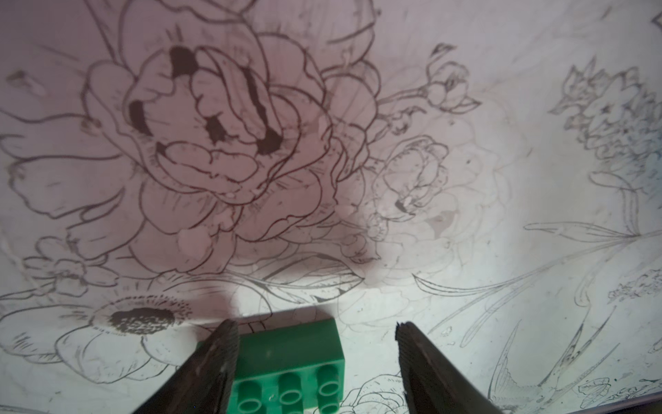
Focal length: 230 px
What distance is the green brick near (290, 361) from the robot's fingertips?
About 18 millimeters straight-line.
